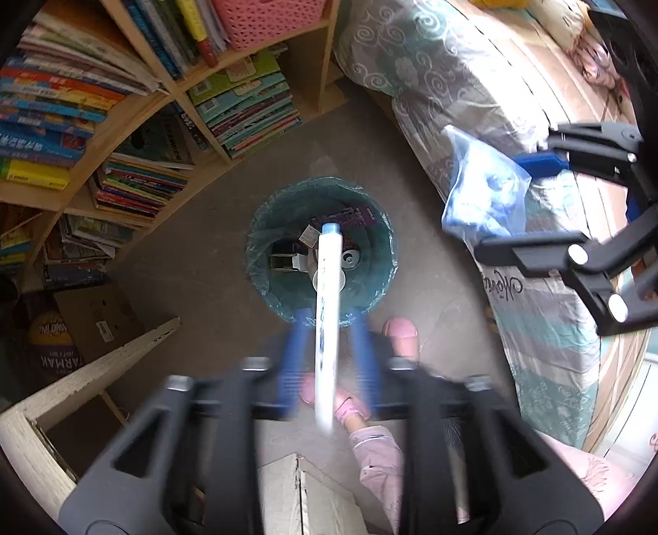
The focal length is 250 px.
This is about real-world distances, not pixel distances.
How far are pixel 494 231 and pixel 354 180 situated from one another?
24.59 inches

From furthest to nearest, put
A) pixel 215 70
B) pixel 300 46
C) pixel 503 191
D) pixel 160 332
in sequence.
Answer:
pixel 160 332, pixel 300 46, pixel 215 70, pixel 503 191

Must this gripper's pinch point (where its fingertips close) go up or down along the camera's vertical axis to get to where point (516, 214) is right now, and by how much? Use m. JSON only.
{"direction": "up", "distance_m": 0.055}

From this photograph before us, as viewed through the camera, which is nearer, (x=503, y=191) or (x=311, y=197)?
(x=503, y=191)

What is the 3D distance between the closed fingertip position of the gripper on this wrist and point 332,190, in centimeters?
32.5

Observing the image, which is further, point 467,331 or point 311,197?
point 467,331

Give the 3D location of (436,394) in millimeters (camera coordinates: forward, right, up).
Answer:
(62, 31, -40)

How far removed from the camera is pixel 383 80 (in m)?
0.456

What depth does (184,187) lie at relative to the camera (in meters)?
0.616

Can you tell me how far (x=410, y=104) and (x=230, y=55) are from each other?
367 mm

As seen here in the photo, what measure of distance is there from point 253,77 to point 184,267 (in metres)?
0.518

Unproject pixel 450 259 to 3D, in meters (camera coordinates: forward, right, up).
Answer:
(0.718, 0.369, -0.004)

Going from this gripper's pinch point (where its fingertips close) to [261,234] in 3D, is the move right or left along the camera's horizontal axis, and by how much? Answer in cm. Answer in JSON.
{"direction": "left", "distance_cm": 11.2}

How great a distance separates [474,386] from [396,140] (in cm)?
76.7

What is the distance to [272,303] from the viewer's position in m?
0.387

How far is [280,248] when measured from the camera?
519mm

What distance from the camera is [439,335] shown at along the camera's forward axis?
28.08 inches

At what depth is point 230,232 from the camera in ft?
2.107

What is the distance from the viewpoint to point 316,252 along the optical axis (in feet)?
1.843

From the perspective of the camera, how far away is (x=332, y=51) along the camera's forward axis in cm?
46.9

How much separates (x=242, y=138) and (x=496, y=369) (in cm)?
113.5

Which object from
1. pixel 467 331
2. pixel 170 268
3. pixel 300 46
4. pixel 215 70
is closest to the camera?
pixel 215 70

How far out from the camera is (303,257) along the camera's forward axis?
54.6cm

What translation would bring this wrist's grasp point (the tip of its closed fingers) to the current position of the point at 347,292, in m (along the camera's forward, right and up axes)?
(0.384, 0.036, -0.037)

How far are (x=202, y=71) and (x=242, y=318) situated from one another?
1.920ft

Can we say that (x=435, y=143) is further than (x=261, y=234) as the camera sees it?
Yes

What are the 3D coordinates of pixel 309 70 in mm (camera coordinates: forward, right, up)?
(494, -49, 456)
